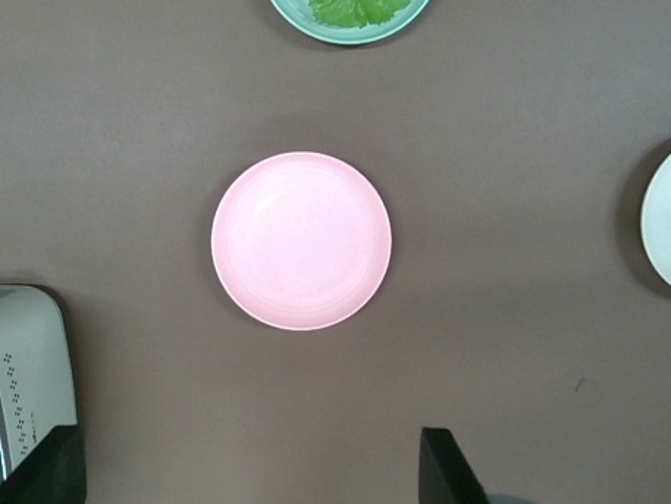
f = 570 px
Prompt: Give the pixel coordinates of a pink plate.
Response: (301, 240)

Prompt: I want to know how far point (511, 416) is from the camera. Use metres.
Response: 0.699 m

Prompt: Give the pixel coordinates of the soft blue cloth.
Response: I don't see the soft blue cloth anywhere in the frame.

